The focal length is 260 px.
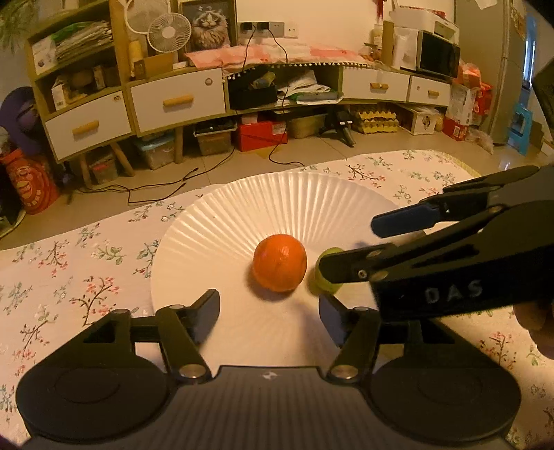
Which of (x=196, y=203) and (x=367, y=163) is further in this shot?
(x=367, y=163)

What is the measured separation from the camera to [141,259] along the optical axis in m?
0.225

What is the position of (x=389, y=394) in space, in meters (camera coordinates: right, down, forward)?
(0.028, 0.037, 0.047)

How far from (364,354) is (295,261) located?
10.8 cm

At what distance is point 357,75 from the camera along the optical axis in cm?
99.8

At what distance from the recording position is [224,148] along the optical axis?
1.084m

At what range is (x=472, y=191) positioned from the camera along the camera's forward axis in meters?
0.117

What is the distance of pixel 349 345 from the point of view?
0.073 metres

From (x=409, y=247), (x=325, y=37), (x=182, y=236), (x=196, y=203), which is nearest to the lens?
(x=409, y=247)

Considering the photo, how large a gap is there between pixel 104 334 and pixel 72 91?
1.176 meters

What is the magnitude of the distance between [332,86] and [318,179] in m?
1.048

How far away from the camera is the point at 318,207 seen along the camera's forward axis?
0.238 meters

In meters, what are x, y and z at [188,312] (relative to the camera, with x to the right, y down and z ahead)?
(-0.035, 0.032, 0.104)

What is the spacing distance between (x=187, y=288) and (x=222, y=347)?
50 millimetres

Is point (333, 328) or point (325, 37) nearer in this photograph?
point (333, 328)

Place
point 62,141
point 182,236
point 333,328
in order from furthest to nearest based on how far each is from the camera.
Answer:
point 62,141
point 182,236
point 333,328

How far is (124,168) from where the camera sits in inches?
38.33

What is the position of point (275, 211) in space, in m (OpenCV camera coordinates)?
(0.006, -0.023, 0.238)

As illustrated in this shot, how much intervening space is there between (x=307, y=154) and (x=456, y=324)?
1007 mm

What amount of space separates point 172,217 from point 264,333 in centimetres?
16.9

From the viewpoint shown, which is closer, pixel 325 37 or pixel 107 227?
pixel 107 227

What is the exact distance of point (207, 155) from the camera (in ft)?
3.566

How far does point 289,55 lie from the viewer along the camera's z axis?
88.1cm
